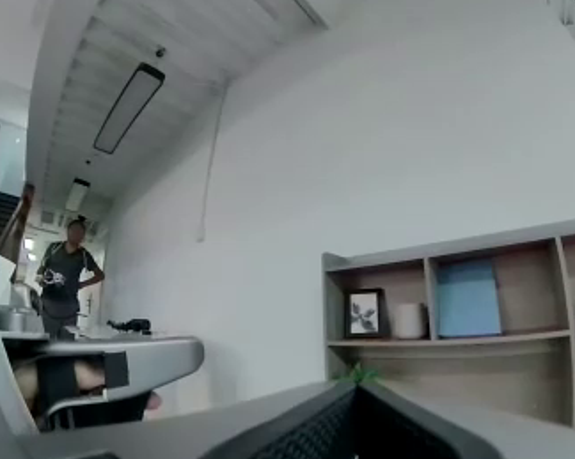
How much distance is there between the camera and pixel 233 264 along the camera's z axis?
1383mm

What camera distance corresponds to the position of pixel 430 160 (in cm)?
77.0

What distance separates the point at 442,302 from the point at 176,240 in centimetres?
183.6

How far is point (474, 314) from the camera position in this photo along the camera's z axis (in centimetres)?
51.6

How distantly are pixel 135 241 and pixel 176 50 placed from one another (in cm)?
182.5

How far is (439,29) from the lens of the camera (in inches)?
34.09

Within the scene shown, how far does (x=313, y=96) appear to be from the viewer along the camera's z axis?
1277 mm

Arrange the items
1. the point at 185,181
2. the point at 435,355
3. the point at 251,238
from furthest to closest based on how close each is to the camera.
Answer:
the point at 185,181 → the point at 251,238 → the point at 435,355

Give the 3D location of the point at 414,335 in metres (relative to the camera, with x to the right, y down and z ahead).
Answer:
(0.312, 0.271, 0.585)

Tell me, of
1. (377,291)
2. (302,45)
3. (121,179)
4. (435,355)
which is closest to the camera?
(435,355)

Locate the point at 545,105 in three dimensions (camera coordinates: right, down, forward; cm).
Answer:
(74.2, -40.8, 53.2)

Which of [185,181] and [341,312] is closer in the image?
[341,312]

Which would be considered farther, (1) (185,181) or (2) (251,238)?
(1) (185,181)

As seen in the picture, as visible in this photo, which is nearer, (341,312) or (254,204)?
(341,312)

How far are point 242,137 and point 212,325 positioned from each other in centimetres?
110.4

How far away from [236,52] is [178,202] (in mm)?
1198

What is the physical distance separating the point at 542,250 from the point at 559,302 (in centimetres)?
15.0

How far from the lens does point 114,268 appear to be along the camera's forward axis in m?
3.287

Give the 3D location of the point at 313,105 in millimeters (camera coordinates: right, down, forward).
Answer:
(106, -607, 1258)

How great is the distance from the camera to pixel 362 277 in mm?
830

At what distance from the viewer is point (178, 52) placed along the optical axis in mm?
1854

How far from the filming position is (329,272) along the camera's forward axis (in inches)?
30.74

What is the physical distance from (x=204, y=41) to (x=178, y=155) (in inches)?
38.98
